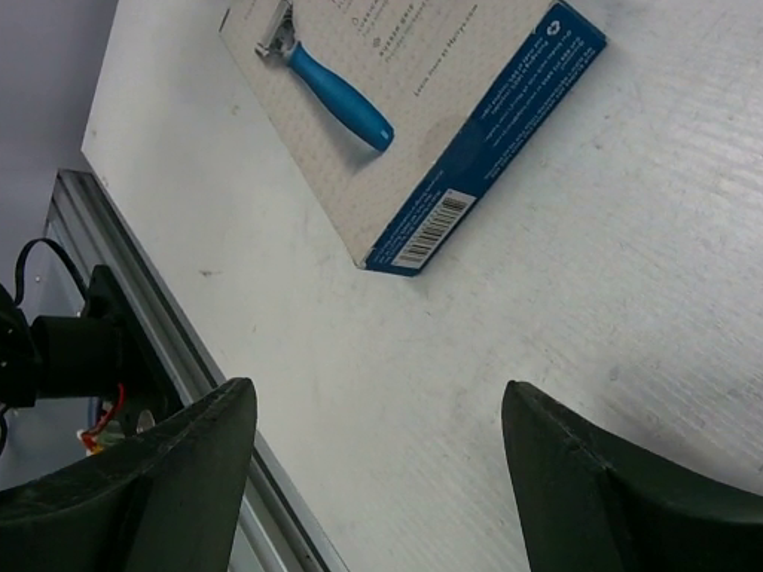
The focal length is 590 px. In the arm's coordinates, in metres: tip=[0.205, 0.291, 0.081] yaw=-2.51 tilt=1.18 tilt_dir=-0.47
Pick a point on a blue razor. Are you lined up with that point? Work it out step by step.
Blue razor: at (347, 104)
Going straight down, the gripper lands at: (536, 380)
Offset right in the image ≈ -0.058 m
Offset up in the image ≈ 0.106 m
Image right, in the arm's axes = (cos(yaw), sin(yaw)) = (cos(-2.51), sin(-2.51)) = (-0.807, -0.590)
Image up, in the arm's axes = (-sin(yaw), cos(yaw)) = (0.590, -0.807)
Move = offset right · image right + offset up · image up = -0.058 · (-0.807, -0.590) + 0.106 · (0.590, -0.807) = (0.109, -0.051) m
Target = tip + move = (0.205, 0.291) + (0.109, -0.051) = (0.314, 0.240) m
Length of the move = √(0.109² + (-0.051)²) = 0.120 m
Lined up (within 0.02 m)? 0.120 ≥ 0.02, so no
